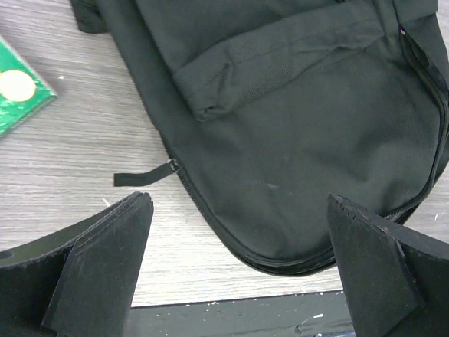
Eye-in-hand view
**Question:** Distance from the jaw tips to the bag at (306, 116) along the approach axis?
**Answer:** 6.0 inches

**Question:** Euclidean distance, fingertips → the green packet at (19, 93)?
**Answer:** 8.1 inches

**Question:** Would you say the bag at (306, 116) is left or right of the gripper?
**Answer:** right

